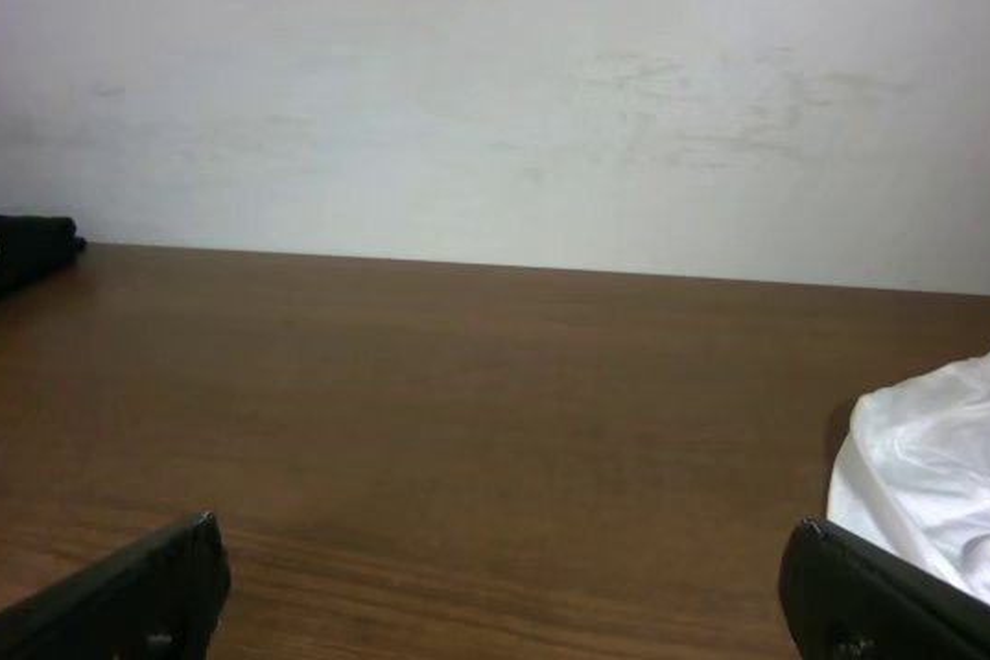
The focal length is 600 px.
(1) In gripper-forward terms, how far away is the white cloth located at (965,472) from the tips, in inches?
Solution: 7.9 in.
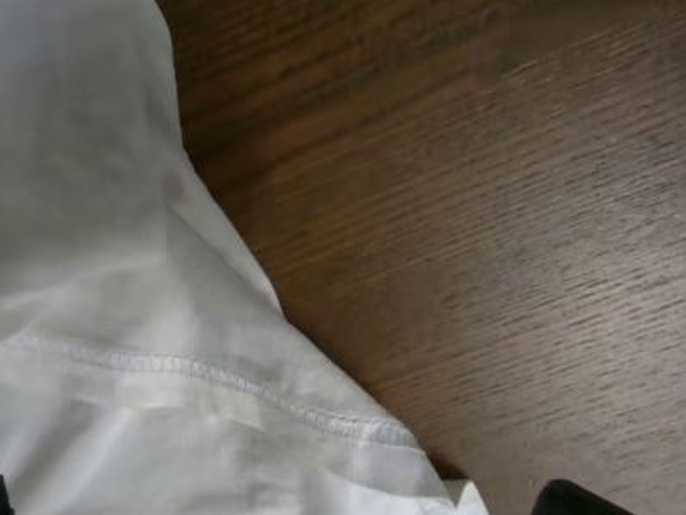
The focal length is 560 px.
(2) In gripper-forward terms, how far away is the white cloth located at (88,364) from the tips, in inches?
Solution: 3.0 in.
